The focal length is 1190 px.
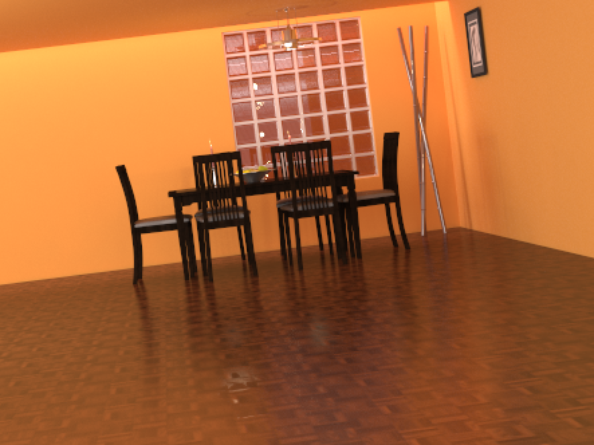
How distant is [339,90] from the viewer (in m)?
9.22

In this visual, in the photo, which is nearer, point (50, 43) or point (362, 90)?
point (50, 43)

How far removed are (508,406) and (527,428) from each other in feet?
0.83

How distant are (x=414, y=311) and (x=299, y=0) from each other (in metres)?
2.98

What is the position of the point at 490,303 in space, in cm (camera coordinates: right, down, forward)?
(85, 36, 533)

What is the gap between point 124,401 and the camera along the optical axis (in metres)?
4.08

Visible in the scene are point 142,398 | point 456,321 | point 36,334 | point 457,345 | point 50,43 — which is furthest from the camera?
point 50,43

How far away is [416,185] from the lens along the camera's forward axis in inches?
367

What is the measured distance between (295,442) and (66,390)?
1414 millimetres

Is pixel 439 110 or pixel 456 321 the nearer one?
pixel 456 321

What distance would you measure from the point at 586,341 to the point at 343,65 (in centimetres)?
529

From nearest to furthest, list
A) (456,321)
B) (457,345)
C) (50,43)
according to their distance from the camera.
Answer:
(457,345) → (456,321) → (50,43)

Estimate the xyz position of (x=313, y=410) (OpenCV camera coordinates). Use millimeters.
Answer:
(47, 570, 3627)

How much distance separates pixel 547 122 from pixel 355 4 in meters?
1.95

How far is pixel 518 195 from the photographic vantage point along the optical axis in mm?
7732

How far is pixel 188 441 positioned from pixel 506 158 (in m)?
4.90

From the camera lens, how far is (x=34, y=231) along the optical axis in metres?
9.01

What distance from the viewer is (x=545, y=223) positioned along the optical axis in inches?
286

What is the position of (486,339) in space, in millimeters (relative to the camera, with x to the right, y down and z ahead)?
(699, 434, 4476)

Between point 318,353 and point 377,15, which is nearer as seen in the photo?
point 318,353

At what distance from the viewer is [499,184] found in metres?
8.13

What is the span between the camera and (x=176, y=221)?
7.74 m

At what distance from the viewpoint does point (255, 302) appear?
6.28m
